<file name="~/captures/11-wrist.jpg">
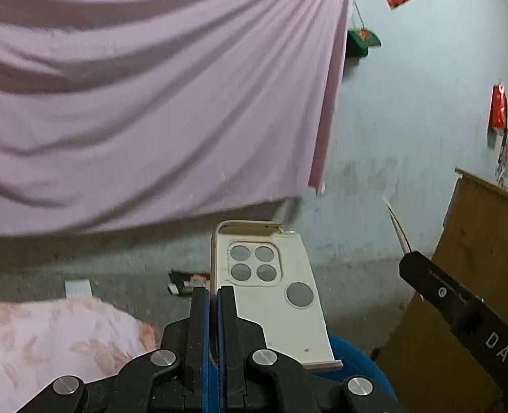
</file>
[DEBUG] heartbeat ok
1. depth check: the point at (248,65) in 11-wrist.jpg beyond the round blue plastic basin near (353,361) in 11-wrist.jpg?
yes
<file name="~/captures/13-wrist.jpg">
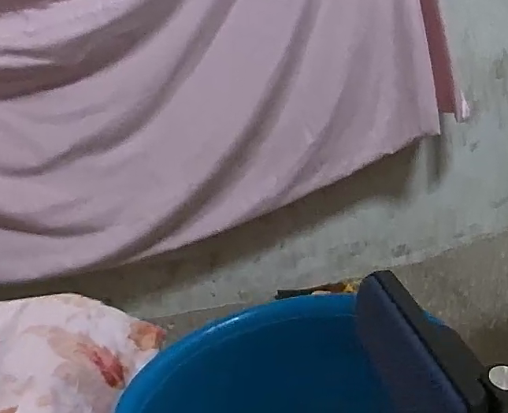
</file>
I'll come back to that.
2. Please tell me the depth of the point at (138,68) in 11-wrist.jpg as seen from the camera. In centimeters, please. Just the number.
82.6
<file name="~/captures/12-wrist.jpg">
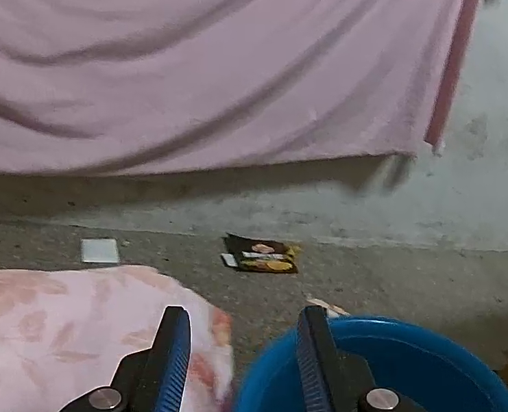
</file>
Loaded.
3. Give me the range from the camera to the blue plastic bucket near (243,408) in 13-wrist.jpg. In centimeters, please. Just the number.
44.8
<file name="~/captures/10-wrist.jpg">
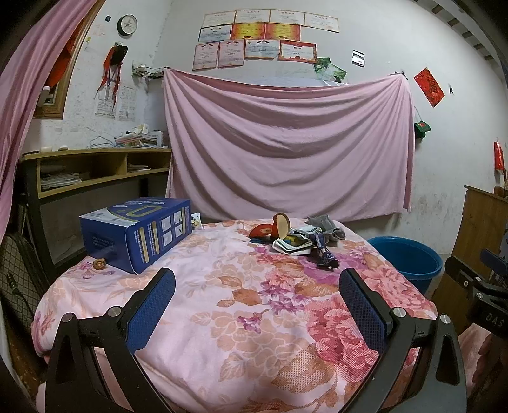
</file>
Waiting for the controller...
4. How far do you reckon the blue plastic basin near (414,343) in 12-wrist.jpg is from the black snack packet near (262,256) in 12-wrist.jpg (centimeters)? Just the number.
84.0
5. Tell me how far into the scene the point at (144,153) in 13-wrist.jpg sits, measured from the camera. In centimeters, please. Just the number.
108.5
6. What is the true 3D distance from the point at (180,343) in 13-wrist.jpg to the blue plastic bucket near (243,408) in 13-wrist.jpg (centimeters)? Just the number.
9.8
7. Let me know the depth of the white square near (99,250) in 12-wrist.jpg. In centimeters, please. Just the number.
105.5
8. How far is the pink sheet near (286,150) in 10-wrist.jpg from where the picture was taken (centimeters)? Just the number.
117.9
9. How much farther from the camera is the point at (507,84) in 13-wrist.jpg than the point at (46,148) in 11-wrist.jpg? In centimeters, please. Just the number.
49.4
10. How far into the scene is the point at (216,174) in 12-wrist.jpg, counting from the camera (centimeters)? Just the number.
113.4
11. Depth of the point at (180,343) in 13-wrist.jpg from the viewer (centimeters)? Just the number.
42.1
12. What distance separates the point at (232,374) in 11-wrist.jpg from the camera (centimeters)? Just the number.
7.3
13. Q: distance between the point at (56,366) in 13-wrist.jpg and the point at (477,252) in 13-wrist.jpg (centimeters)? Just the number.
129.3
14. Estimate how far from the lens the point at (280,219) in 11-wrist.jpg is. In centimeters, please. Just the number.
132.0
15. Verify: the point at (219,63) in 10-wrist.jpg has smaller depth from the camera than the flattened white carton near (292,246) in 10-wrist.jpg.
no
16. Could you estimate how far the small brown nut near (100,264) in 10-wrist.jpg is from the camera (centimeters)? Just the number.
21.7
